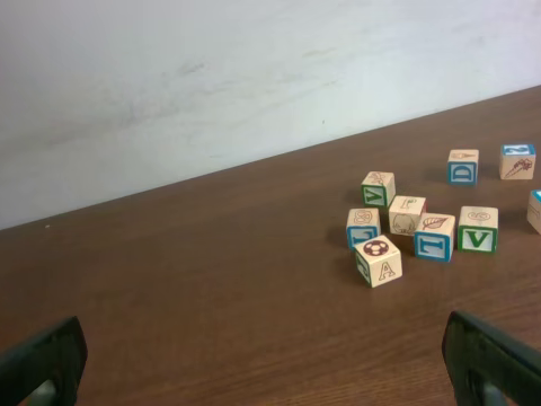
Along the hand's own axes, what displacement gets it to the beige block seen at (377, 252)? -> Right: 3.8 in, down: 4.1 in, forward: 7.8 in
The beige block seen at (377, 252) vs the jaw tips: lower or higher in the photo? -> Higher
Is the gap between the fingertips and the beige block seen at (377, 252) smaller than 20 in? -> Yep
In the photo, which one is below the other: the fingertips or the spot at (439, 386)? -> The spot at (439, 386)
